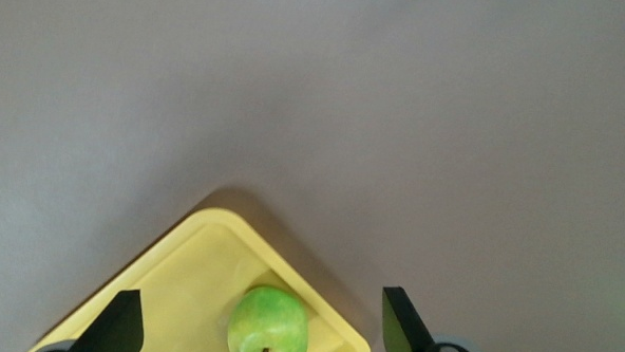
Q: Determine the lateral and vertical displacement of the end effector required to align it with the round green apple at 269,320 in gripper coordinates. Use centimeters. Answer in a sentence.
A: To center the round green apple at 269,320 on the tool axis, the gripper moves 0.6 centimeters to the left and 12.4 centimeters down.
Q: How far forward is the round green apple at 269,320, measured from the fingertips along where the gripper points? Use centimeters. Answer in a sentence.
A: The forward distance from the fingertips along the gripper's axis to the round green apple at 269,320 is 20.0 centimeters.
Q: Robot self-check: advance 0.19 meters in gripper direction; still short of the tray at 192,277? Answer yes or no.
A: Yes
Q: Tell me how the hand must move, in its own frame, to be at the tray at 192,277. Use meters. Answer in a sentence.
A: The fingertips will meet the tray at 192,277 after a gripper-frame move of 0.089 meters to the left, 0.107 meters down and 0.254 meters forward.
